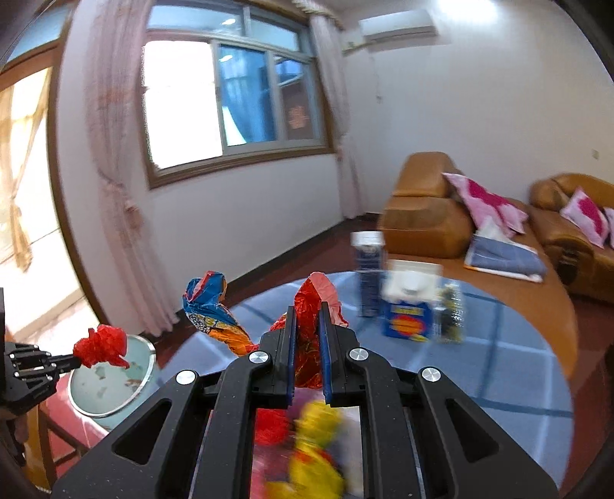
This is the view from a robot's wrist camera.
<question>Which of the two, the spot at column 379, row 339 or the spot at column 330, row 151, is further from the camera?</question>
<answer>the spot at column 330, row 151</answer>
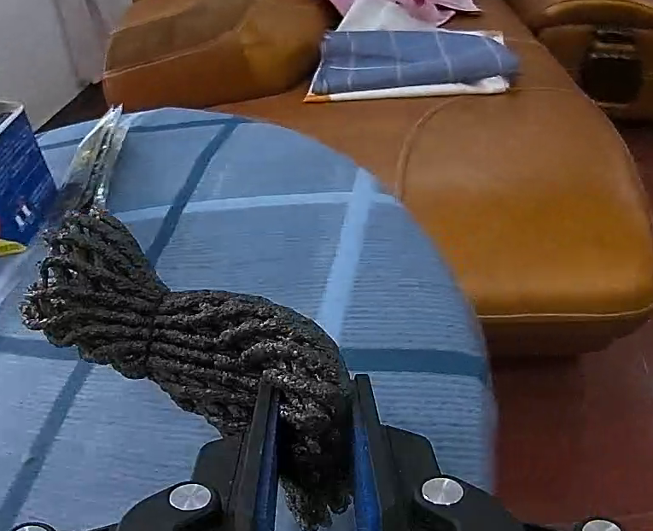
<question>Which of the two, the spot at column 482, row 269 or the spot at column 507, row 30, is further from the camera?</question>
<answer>the spot at column 507, row 30</answer>
